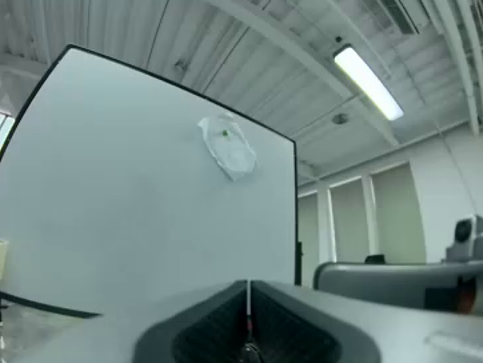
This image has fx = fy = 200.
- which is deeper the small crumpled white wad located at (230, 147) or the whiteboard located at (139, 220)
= small crumpled white wad
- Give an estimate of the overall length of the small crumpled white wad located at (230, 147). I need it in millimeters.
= 280
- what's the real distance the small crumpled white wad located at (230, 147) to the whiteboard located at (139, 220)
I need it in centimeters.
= 43.7
